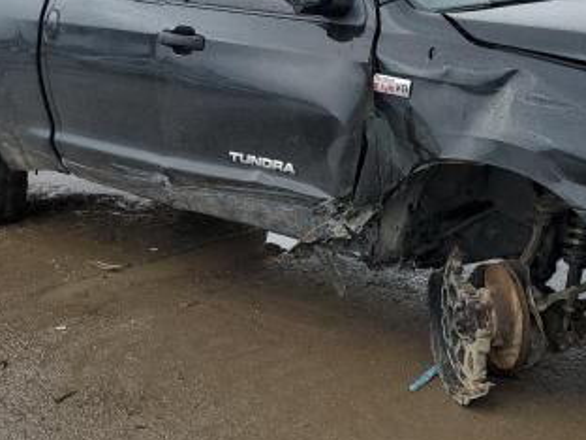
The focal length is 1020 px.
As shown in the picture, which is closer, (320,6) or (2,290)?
(320,6)

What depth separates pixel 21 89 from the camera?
17.8ft

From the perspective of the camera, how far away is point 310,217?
13.4ft

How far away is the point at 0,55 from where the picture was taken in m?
5.50

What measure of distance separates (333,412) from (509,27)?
1.52m

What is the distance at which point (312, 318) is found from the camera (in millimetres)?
4695

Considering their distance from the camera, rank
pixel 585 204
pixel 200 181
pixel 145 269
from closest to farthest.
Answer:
pixel 585 204
pixel 200 181
pixel 145 269

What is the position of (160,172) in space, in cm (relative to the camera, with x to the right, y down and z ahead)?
(-59, -22, 470)

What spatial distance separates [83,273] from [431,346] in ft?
6.52

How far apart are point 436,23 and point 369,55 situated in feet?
0.98

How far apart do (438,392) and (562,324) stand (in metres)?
0.58

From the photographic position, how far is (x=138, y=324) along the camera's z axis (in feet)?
15.4

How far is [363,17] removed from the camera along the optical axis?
377 cm

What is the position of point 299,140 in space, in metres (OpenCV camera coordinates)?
(0.03, -0.31, 4.02)

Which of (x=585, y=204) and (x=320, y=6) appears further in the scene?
(x=320, y=6)

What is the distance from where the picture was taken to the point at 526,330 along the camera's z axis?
3.55 m

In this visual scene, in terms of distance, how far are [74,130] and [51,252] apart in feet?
2.84

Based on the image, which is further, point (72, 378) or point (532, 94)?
point (72, 378)

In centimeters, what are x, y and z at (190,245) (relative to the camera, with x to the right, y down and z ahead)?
(-56, 14, 580)

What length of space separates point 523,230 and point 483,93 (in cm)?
69

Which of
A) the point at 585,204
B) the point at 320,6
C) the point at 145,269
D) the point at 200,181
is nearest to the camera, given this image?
the point at 585,204

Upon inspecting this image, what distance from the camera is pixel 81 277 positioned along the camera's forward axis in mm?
5339

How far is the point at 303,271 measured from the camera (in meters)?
5.33
